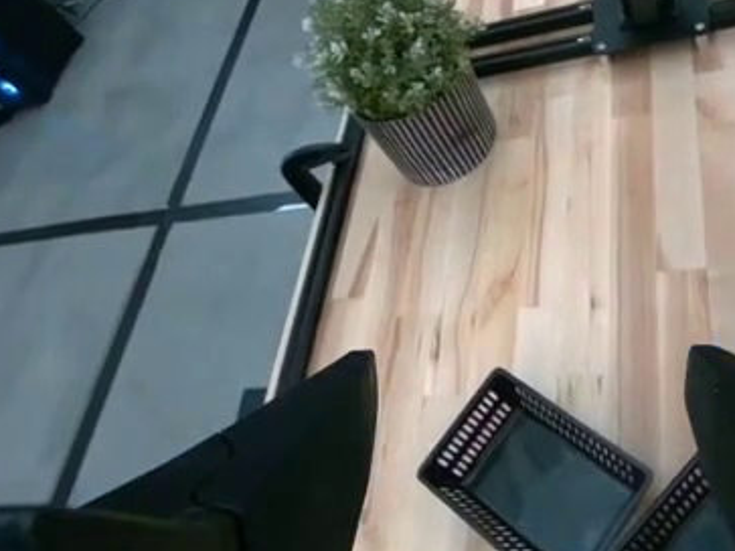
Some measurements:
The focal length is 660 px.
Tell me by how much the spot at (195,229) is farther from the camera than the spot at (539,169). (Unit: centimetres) 166 centimetres behind.
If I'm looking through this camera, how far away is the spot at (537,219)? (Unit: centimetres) Its depth is about 66 centimetres.
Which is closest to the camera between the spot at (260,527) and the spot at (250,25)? I'd say the spot at (260,527).
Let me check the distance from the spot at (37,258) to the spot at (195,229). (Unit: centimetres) I get 78 centimetres.
